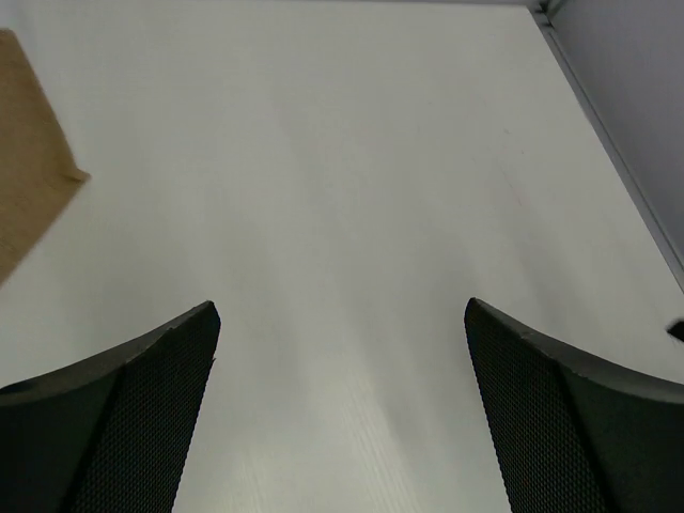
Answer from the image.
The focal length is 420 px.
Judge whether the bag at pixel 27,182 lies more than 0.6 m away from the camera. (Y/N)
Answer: N
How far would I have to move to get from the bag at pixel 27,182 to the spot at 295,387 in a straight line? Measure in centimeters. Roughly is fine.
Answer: 27 cm
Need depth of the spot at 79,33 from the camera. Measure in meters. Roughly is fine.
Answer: 0.42 m
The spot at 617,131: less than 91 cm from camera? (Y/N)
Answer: Y
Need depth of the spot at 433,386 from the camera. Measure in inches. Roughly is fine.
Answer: 16 in
